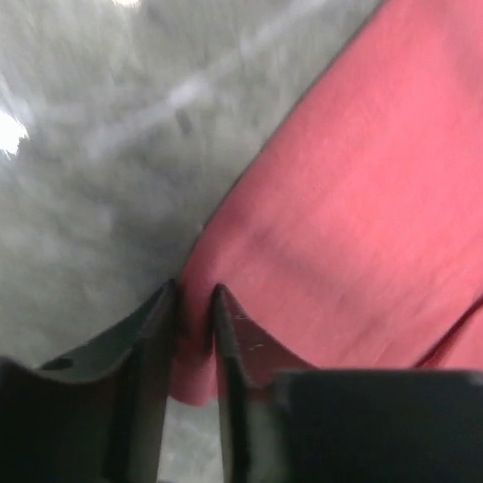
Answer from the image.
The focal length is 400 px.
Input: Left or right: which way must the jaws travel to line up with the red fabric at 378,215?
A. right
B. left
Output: A.
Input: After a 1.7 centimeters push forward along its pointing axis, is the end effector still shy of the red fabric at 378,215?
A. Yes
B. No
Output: A.
